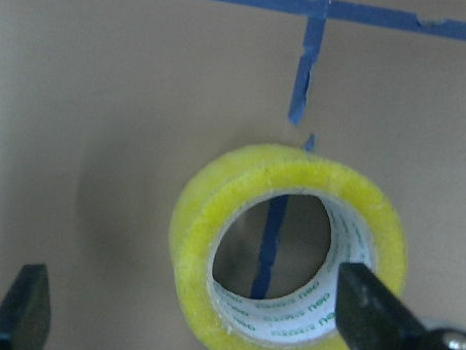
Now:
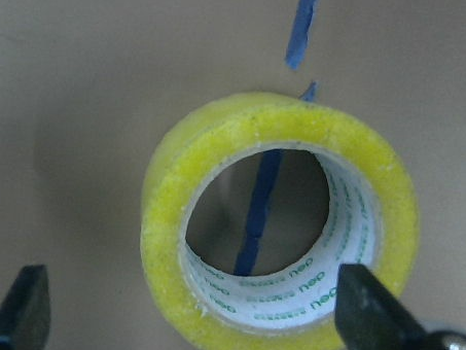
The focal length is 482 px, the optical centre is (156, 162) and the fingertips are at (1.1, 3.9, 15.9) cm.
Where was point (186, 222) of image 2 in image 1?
[213, 255]
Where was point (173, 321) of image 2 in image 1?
[203, 339]
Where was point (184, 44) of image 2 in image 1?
[203, 107]
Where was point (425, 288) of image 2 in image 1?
[417, 304]
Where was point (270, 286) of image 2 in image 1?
[282, 307]
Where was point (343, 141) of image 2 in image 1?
[340, 186]
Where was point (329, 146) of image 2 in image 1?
[329, 190]
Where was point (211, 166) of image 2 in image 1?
[232, 209]
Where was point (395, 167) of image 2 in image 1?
[384, 206]
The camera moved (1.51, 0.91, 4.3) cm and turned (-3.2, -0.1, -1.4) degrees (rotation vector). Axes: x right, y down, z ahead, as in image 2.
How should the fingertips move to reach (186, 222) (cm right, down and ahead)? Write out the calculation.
In image 1: (213, 255)
Lens distortion: small
Without the rotation = (213, 255) rotated by (3.2, 0.1, 1.4) degrees = (211, 229)
Disparity in x = 211 - 186 = 25 px
Pixels from centre = 211 - 156 = 55 px
Depth = (focal length · move right - pixels from centre · move ahead) / disparity = (482 · 1.51 - 55 · 4.3) / 25 = (727.82 - 236.5) / 25 = 491.32 / 25 = 19.7 cm
Right of the camera = (x - centre x) · depth / focal length = (186 - 156) · 19.7 / 482 = 1.2 cm
Down from the camera = (y - centre y) · depth / focal length = (222 - 162) · 19.7 / 482 = 2.5 cm
Offset = (right, down, depth) - fingertips = (1.2, 2.5, 19.7) - (1.1, 3.9, 15.9) = (0.1, -1.4, 3.8) cm
Is that point where the fingertips would close? no
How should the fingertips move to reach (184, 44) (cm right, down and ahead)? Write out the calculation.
In image 1: (203, 107)
Lens distortion: small
Without the rotation = (203, 107) rotated by (3.2, 0.1, 1.4) degrees = (206, 81)
Disparity in y = 81 - 44 = 37 px
Pixels from centre = 81 - 162 = -81 px
Depth = (focal length · move down - pixels from centre · move ahead) / disparity = (482 · 0.91 - (-81) · 4.3) / 37 = (438.62 - (-348.3)) / 37 = 786.92 / 37 = 21.3 cm
Right of the camera = (x - centre x) · depth / focal length = (184 - 156) · 21.3 / 482 = 1.2 cm
Down from the camera = (y - centre y) · depth / focal length = (44 - 162) · 21.3 / 482 = -5.2 cm
Offset = (right, down, depth) - fingertips = (1.2, -5.2, 21.3) - (1.1, 3.9, 15.9) = (0.1, -9.1, 5.4) cm
Is that point where the fingertips would close? no
